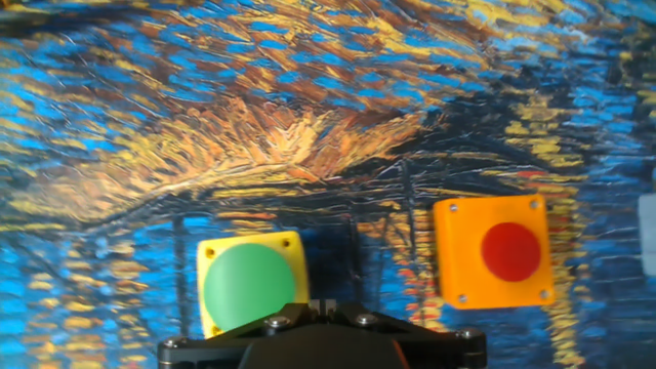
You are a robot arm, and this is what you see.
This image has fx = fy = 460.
Counting items across the picture from one side, which side, right or left, should you count from for the large green button near (249, 287) to be counted after the red button near (510, 245)?

right

Which would you need a smaller bag to carry, the orange box near (490, 229) or the red button near (510, 245)?

the red button

If the image were rotated 180 degrees in its own plane, which side of the large green button near (249, 287) would the red button near (510, 245) be on, right or left?

left

Should the robot plan a narrower path for the orange box near (490, 229) than for the red button near (510, 245)?

no

